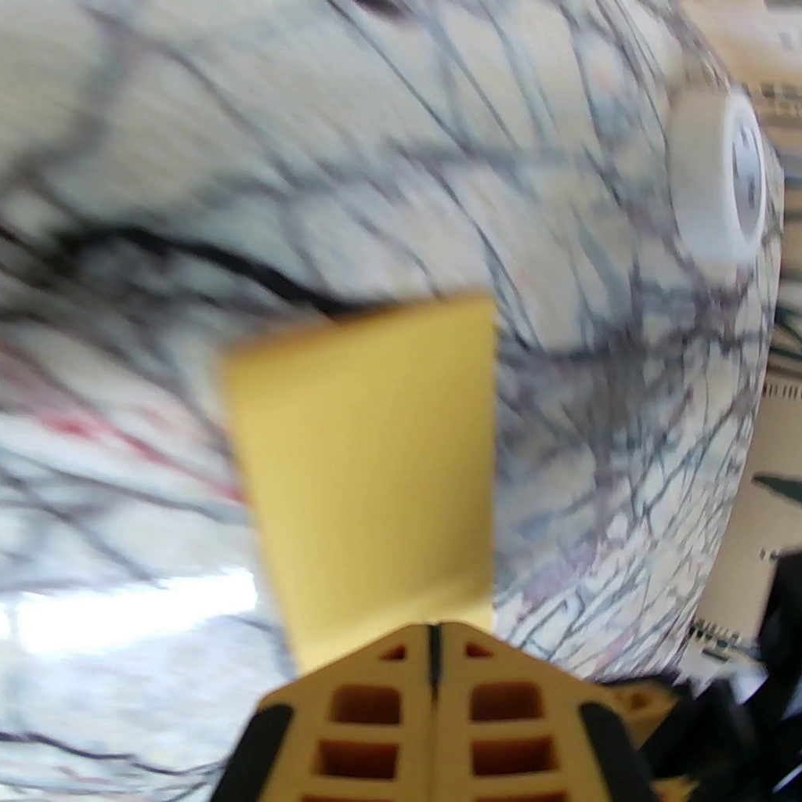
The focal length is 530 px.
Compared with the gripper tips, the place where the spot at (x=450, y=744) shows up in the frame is lower.
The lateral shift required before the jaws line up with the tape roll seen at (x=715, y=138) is 17.0 cm right.
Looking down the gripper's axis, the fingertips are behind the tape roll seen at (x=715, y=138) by 19.9 cm.
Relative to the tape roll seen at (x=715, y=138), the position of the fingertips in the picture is lower.
